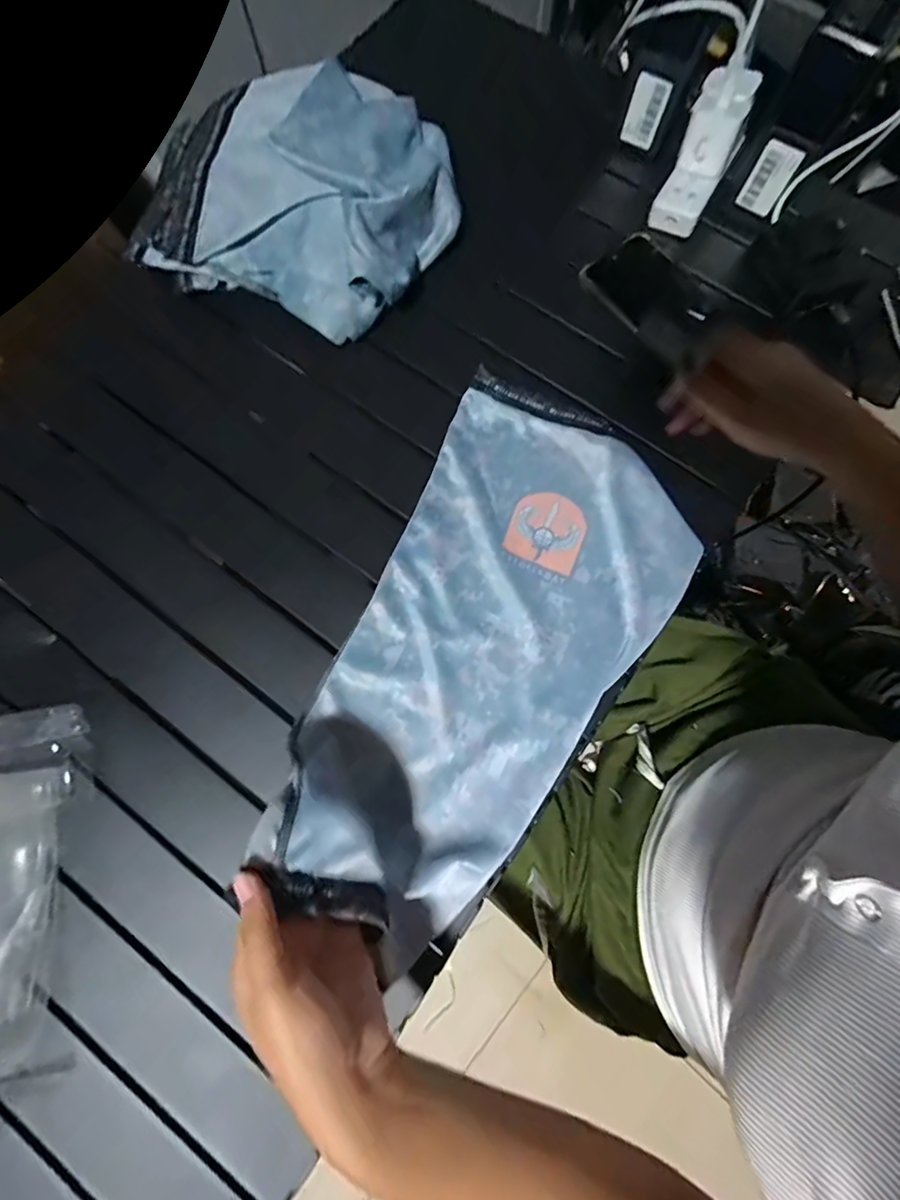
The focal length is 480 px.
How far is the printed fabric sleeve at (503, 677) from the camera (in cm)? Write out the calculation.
Endpoints: (608, 428), (355, 922)
Actual span ≈ 38.4 cm
Span in the image = √((608 - 355)² + (922 - 428)²) = 555 px
Distance = focal length · actual span / span in the image = 480 · 38.4 / 555 = 33.2 cm
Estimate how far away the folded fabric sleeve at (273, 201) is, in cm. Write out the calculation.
Endpoints: (176, 133), (449, 245)
Actual span ≈ 25.9 cm
Span in the image = √((449 - 176)² + (245 - 133)²) = 295 px
Distance = focal length · actual span / span in the image = 480 · 25.9 / 295 = 42.1 cm
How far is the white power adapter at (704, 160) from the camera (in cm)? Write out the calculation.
Endpoints: (741, 64), (668, 236)
Actual span ≈ 16.2 cm
Span in the image = √((741 - 668)² + (236 - 64)²) = 187 px
Distance = focal length · actual span / span in the image = 480 · 16.2 / 187 = 41.6 cm
